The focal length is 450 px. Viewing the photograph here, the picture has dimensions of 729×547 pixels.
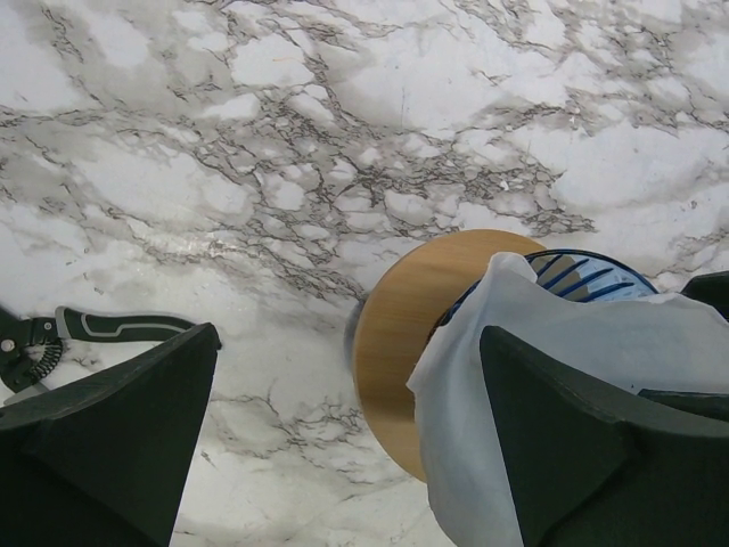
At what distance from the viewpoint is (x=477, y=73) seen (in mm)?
359

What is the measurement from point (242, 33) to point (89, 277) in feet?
0.67

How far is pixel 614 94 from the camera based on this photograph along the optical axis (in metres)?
0.38

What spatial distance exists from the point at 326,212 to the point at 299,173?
0.04 metres

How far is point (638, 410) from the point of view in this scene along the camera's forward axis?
7.6 centimetres

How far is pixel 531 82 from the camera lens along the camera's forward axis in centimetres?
36.8

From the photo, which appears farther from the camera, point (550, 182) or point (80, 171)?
point (550, 182)

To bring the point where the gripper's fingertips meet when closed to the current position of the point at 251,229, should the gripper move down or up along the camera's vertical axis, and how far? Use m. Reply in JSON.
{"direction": "up", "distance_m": 0.054}

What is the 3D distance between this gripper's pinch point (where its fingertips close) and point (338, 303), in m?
0.18

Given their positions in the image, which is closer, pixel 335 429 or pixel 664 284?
pixel 335 429

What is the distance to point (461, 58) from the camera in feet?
1.17

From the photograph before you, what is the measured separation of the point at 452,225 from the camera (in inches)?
13.86

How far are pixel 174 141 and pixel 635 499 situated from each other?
0.33 meters

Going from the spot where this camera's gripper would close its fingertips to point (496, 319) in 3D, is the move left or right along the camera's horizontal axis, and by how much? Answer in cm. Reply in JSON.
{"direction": "right", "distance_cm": 4.7}

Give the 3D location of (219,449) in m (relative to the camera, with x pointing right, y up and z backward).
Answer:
(-0.106, -0.121, -0.314)

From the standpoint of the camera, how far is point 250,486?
31.8 cm

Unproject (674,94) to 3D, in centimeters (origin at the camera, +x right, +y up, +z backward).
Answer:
(27.5, 16.6, -39.6)

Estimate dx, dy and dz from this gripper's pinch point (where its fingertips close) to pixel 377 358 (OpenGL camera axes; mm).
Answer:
(11, -15, -43)

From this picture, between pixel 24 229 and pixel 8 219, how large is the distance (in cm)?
1.1

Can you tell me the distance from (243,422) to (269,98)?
0.23 metres

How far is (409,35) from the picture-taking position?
34.8 centimetres

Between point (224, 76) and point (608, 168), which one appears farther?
point (608, 168)

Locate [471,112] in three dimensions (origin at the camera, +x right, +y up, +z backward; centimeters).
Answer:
(8.2, 13.4, -35.7)

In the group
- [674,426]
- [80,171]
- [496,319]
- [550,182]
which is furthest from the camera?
[550,182]

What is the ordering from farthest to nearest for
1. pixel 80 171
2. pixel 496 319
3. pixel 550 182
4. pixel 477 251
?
1. pixel 550 182
2. pixel 80 171
3. pixel 477 251
4. pixel 496 319

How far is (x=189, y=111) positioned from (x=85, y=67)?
0.237 ft

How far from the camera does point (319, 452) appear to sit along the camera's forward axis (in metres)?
0.33
